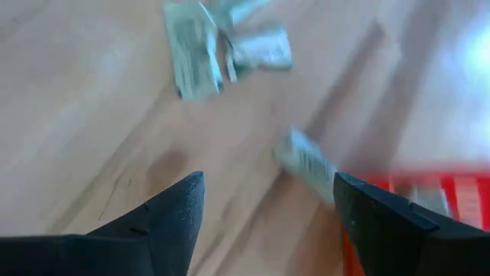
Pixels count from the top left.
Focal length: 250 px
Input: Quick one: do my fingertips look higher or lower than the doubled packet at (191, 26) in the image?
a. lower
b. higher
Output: a.
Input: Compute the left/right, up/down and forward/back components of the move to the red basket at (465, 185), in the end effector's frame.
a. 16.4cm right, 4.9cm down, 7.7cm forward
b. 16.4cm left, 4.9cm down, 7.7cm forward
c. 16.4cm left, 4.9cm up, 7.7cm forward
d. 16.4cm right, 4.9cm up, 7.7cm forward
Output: a.
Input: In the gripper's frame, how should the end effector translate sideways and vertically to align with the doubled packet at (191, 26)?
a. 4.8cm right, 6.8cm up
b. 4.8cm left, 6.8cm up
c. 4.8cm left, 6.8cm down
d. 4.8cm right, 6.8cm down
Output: b.
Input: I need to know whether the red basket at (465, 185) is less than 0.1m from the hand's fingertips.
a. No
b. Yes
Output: a.
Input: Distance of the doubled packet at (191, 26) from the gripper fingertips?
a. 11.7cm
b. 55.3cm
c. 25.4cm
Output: a.
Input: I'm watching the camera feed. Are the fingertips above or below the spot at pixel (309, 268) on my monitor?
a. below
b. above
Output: b.
